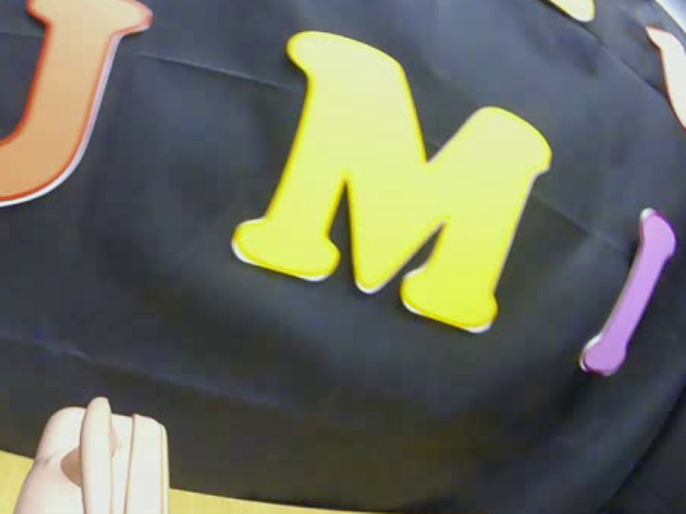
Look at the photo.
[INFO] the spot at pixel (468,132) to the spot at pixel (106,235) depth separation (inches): 4.4
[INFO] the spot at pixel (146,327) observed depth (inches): 18.1
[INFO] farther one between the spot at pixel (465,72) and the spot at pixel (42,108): spot at pixel (465,72)
